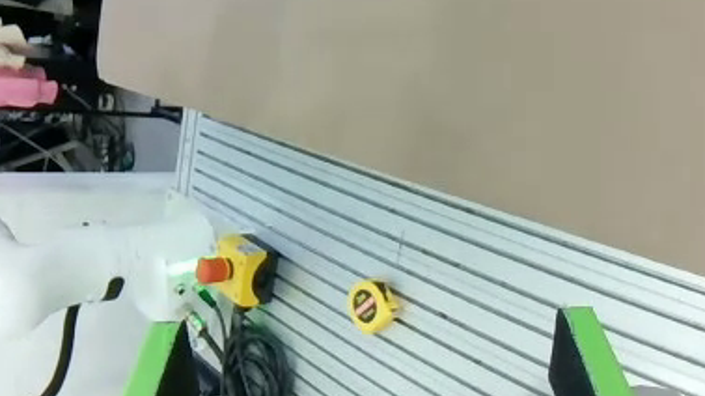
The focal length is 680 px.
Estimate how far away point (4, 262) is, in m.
0.783
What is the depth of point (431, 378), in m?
0.723
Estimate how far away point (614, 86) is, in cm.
43.4
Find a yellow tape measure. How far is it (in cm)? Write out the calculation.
Pixel: (372, 299)
Edge pixels: (358, 283), (385, 328)
Size in the image = √((385 - 358)² + (328 - 283)²) = 52 px
Actual size ≈ 6.1 cm
Depth = focal length · actual size / size in the image = 680 · 6.1 / 52 = 79.8 cm
